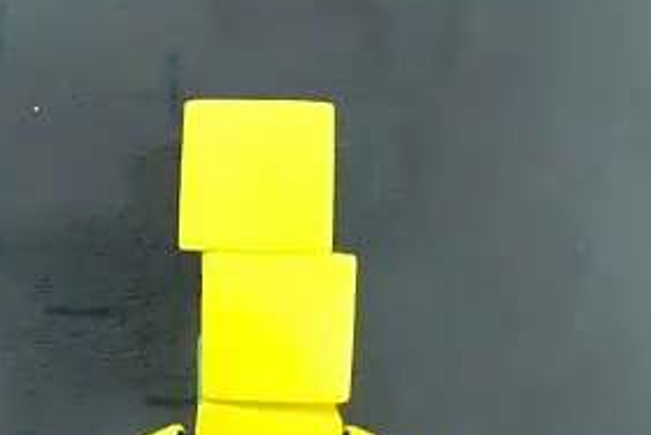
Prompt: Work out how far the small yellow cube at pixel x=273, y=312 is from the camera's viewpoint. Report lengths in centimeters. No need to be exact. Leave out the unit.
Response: 10

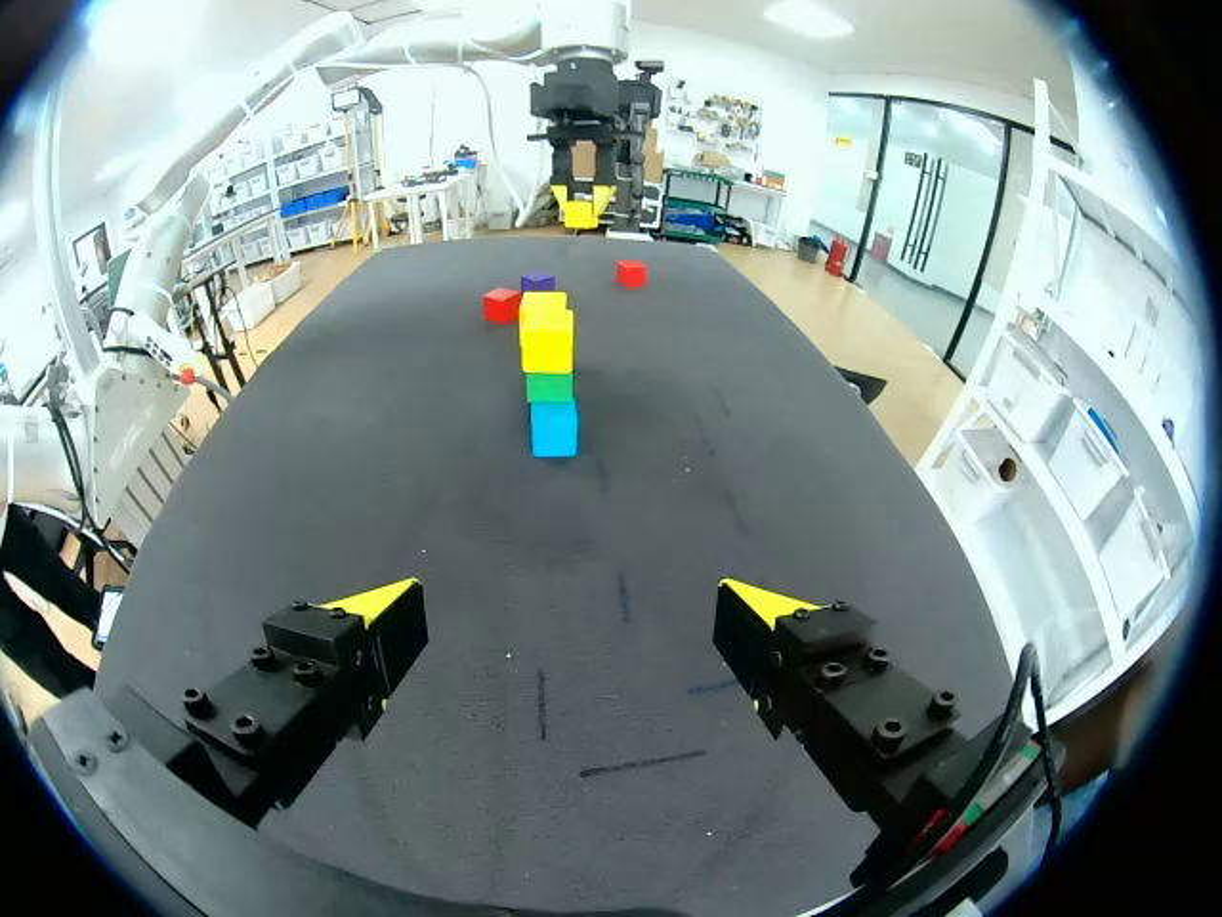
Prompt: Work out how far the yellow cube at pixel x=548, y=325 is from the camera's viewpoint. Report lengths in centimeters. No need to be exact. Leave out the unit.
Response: 23

